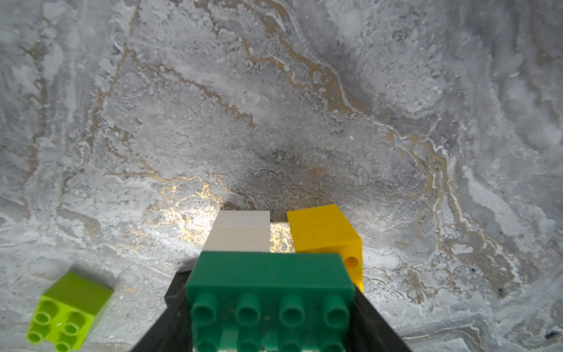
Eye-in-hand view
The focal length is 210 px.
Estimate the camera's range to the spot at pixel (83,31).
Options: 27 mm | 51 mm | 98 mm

98 mm

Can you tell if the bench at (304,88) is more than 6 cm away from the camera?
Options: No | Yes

Yes

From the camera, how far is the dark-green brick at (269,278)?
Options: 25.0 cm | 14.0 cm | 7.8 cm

7.8 cm

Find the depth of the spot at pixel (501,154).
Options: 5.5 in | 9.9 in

5.5 in

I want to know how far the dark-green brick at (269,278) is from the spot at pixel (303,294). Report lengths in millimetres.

13 mm

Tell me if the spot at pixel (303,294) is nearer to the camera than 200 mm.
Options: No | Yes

Yes

